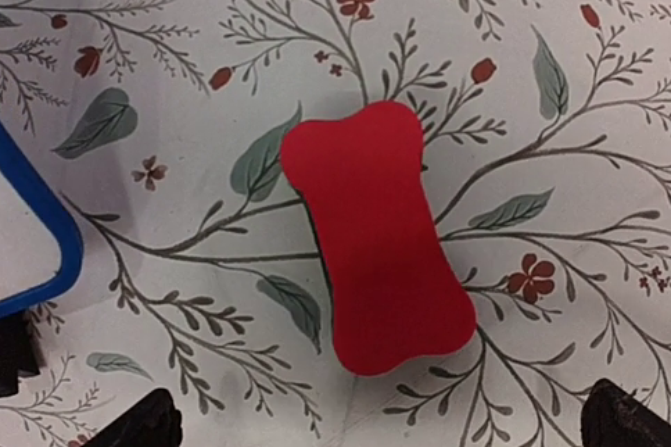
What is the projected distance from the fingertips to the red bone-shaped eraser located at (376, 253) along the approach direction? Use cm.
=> 3.7
